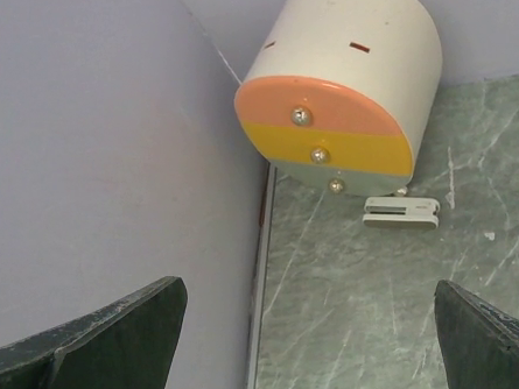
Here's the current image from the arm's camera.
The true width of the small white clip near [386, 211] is four centimetres.
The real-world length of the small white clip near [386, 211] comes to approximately ten centimetres.
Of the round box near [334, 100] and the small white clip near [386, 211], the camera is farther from the small white clip.
